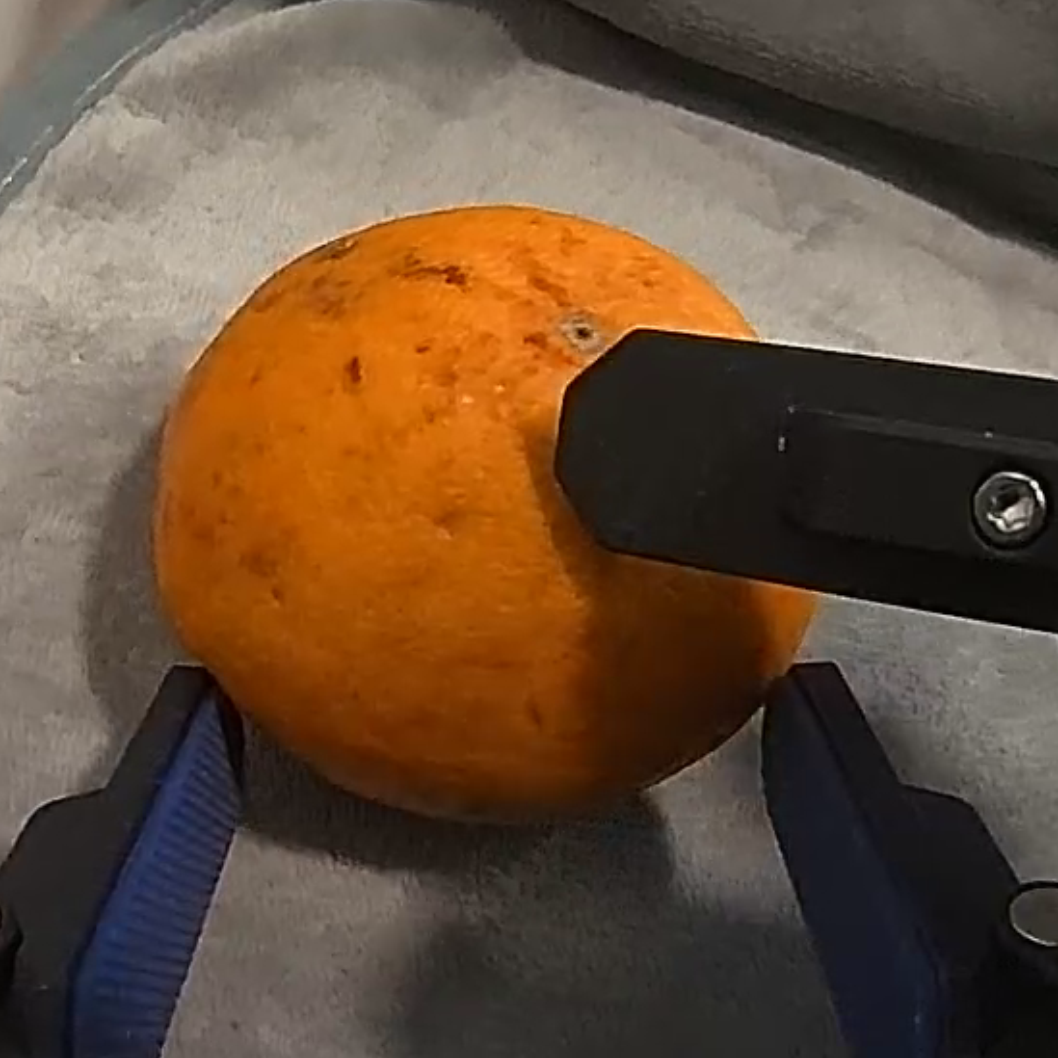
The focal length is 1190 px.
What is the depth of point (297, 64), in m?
0.21
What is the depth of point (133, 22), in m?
0.20
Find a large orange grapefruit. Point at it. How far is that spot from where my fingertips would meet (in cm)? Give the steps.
Where the fingertips would meet: pixel (503, 692), depth ≈ 13.1 cm
Large orange grapefruit: pixel (372, 561), depth ≈ 10.6 cm
Forward = object depth − fingertip depth = 10.6 − 13.1 = -2.5 cm
Right of the fingertips ≈ -1.2 cm
Down from the fingertips ≈ -1.9 cm
Total distance = √(forward² + right² + down²) = √((-2.5)² + (-1.2)² + (-1.9)²) = 3.4 cm
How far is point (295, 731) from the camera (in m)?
0.11
